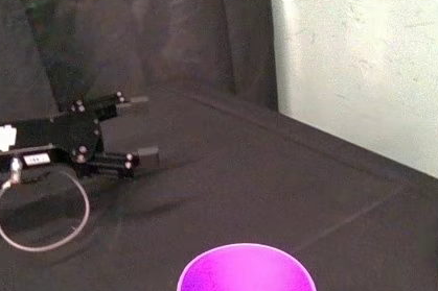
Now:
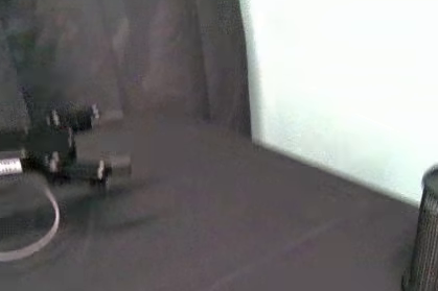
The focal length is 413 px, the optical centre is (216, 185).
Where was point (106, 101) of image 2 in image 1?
[128, 75]
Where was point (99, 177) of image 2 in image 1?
[127, 167]
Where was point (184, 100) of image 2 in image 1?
[208, 69]
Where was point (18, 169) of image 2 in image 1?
[46, 160]
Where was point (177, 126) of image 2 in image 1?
[202, 99]
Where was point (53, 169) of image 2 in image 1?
[81, 161]
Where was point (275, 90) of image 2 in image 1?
[302, 54]
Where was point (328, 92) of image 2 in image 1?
[360, 56]
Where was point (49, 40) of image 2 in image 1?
[68, 12]
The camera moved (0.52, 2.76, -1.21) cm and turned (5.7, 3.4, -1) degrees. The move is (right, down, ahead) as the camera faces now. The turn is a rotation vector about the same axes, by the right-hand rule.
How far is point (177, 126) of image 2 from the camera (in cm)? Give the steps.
Same point in image 1: (202, 99)
Lens distortion: small
Corrected for the turn = (202, 99) rotated by (-5.7, -3.4, 1) degrees = (179, 140)
Shift in y = 140 - 126 = 14 px
Pixels from centre = 140 - 185 = -45 px
Depth = (focal length · move down - pixels from centre · move ahead) / shift = (413 · 2.76 - (-45) · (-1.21)) / 14 = (1139.88 - 54.45) / 14 = 1085.43 / 14 = 77.5 cm
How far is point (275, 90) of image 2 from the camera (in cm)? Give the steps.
Same point in image 1: (302, 54)
Lens distortion: small
Corrected for the turn = (302, 54) rotated by (-5.7, -3.4, 1) degrees = (277, 100)
Shift in y = 100 - 90 = 10 px
Pixels from centre = 100 - 185 = -85 px
Depth = (focal length · move down - pixels from centre · move ahead) / shift = (413 · 2.76 - (-85) · (-1.21)) / 10 = (1139.88 - 102.85) / 10 = 1037.03 / 10 = 103.7 cm
